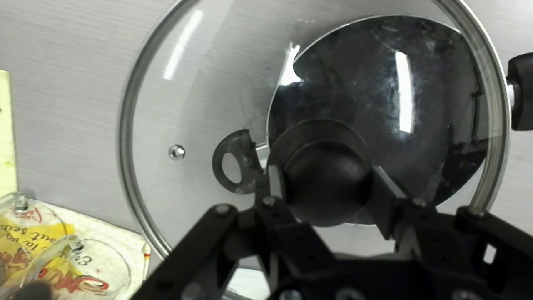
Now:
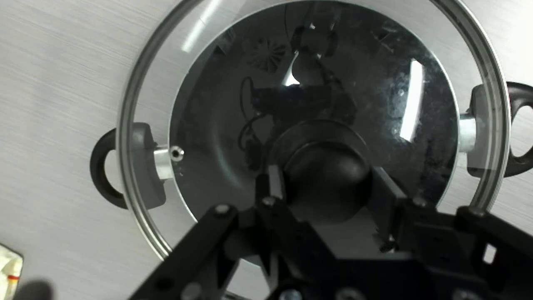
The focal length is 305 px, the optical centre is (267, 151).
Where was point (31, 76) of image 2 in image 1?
[142, 104]
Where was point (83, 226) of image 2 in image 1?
[194, 210]
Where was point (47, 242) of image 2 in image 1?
[169, 226]
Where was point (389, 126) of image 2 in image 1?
moved
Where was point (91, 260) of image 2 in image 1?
hidden
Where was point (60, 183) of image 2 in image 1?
[173, 180]
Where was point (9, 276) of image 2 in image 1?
[144, 254]
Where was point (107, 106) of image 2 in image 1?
[201, 116]
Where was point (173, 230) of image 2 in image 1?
hidden
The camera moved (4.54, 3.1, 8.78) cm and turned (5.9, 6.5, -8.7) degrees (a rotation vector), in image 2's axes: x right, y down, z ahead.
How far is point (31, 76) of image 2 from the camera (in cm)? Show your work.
Same point in image 1: (142, 104)
Lens distortion: small
Corrected for the turn = (142, 104) rotated by (-5.9, -6.5, 8.7) degrees = (108, 112)
Disparity in x = 108 - 31 = 77 px
Pixels from centre = 108 - 267 = -159 px
Depth = (focal length × move right - pixels from centre × move ahead) / disparity = (305 × 4.54 - (-159) × 8.78) / 77 = (1384.7 - (-1396.02)) / 77 = 2780.72 / 77 = 36.1 cm
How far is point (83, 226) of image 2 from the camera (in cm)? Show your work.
Same point in image 1: (194, 210)
Lens distortion: small
Corrected for the turn = (194, 210) rotated by (-5.9, -6.5, 8.7) degrees = (143, 231)
Disparity in x = 143 - 83 = 60 px
Pixels from centre = 143 - 267 = -124 px
Depth = (focal length × move right - pixels from centre × move ahead) / disparity = (305 × 4.54 - (-124) × 8.78) / 60 = (1384.7 - (-1088.72)) / 60 = 2473.42 / 60 = 41.2 cm
